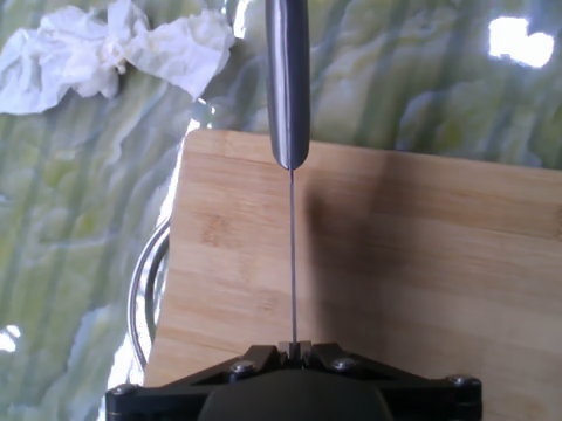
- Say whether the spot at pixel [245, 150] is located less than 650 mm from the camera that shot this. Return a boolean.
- true
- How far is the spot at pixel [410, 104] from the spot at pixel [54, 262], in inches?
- 11.5 in
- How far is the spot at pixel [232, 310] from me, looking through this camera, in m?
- 0.349 m
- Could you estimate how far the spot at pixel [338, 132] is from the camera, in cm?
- 34.8 cm
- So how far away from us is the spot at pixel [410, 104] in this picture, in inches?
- 13.1 in
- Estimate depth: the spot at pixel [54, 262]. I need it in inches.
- 16.5 in
